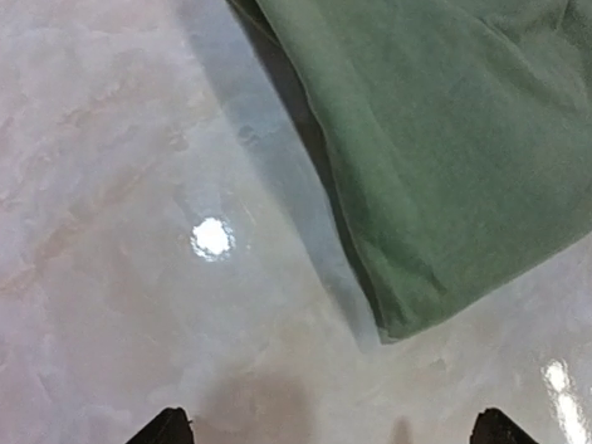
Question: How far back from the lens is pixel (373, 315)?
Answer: 0.16 m

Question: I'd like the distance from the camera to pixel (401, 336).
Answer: 0.15 m

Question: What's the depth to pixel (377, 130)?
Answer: 0.15 m

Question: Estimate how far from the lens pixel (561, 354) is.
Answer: 0.17 m

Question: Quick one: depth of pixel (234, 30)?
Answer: 0.18 m

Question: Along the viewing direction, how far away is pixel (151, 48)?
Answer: 0.17 m

